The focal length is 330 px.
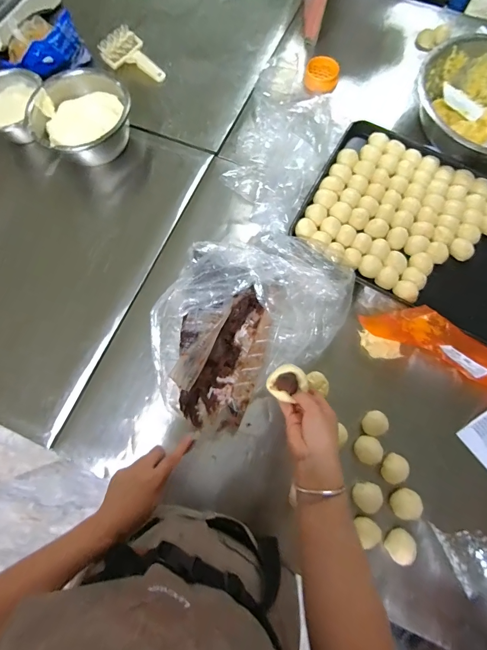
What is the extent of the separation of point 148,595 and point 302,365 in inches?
19.36

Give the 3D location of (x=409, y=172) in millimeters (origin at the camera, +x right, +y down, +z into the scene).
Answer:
(399, -366, 786)

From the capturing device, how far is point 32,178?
3.380 ft

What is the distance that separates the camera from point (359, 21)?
1209 mm

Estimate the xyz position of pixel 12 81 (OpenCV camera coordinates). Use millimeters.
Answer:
(-632, -666, 894)

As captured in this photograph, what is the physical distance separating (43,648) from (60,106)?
108.8 centimetres

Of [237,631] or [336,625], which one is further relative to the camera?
[336,625]

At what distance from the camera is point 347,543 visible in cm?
37.1

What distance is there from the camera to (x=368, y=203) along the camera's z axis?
76.9 centimetres

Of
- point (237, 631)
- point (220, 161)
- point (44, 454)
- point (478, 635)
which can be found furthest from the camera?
point (44, 454)

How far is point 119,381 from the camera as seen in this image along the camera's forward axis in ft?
2.337

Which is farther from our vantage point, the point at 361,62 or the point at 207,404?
the point at 361,62

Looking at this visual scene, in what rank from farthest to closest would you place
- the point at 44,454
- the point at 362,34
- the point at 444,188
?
the point at 44,454, the point at 362,34, the point at 444,188

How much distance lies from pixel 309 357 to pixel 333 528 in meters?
0.361

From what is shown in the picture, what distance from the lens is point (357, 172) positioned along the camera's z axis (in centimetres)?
78.7

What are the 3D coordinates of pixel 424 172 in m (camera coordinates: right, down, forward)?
(0.435, -0.367, 0.785)

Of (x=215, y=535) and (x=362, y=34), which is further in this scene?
(x=362, y=34)

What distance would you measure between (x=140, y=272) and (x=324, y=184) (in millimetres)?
487

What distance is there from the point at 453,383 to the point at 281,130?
67.3 cm

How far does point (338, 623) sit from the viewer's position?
0.341 meters

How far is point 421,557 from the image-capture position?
64.4 centimetres

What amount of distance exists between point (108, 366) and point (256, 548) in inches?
18.34

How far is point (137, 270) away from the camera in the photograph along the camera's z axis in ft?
2.591
